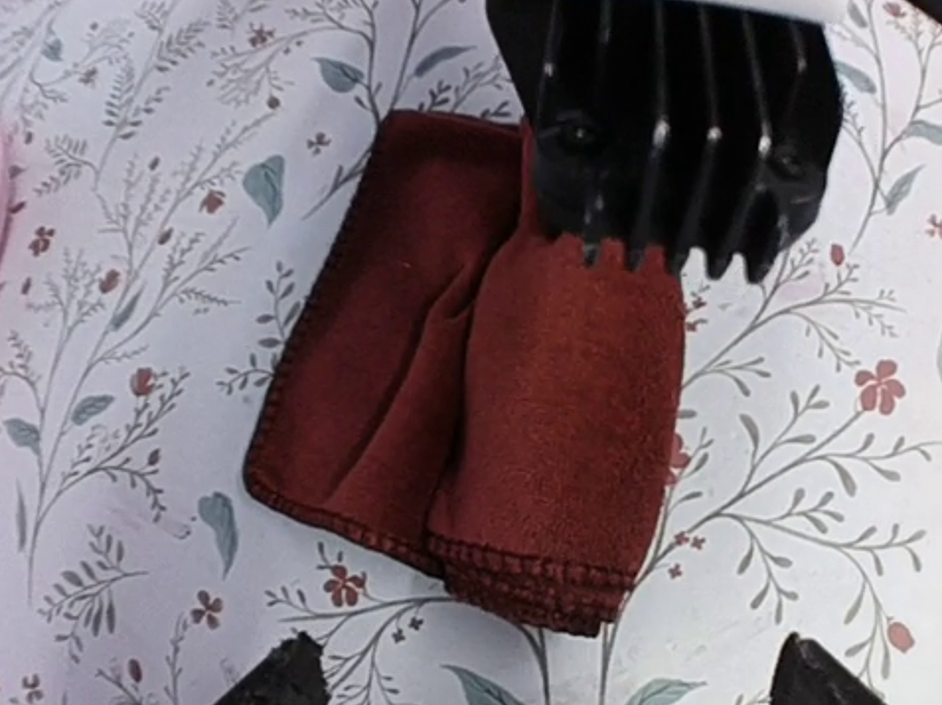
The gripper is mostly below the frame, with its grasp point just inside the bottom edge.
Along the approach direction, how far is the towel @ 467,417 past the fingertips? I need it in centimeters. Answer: About 8.6 centimeters.
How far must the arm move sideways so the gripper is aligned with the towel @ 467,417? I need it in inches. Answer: Probably 0.8 inches to the left.
